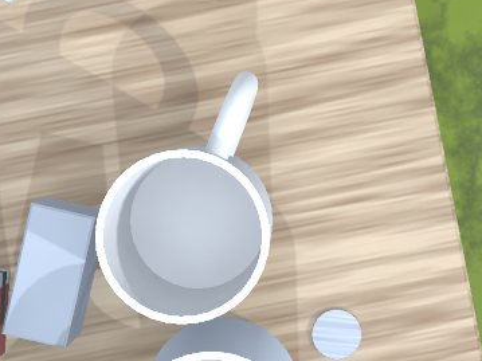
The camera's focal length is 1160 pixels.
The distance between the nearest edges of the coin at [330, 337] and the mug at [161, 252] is 3.7 centimetres.
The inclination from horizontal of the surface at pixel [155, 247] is 0°.
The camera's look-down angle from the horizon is 87°.
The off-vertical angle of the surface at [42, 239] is 90°.
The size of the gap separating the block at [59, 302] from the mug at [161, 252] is 0.8 centimetres.
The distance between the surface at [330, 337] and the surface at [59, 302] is 12.5 centimetres.
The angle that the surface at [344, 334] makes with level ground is 0°.
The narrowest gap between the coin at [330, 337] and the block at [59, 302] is 10.4 centimetres.
